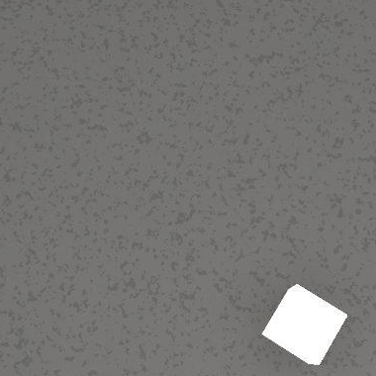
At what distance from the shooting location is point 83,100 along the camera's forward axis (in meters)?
0.397

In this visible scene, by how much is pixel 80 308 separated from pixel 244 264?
99 millimetres

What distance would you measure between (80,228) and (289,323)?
0.436ft

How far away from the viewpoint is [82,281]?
368mm

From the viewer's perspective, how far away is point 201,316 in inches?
14.32

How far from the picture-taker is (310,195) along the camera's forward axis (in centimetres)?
38.2

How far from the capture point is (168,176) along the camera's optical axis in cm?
38.5

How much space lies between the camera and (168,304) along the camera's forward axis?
1.198 ft

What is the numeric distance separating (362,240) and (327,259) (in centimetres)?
2.4

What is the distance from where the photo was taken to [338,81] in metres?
0.401

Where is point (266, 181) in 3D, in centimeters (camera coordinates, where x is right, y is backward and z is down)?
(4.7, -38.4, -0.4)

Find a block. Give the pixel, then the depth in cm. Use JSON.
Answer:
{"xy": [304, 325], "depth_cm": 33.4}

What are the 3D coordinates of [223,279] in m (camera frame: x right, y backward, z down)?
(0.020, -0.369, 0.053)

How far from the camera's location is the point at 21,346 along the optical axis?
35.8 cm
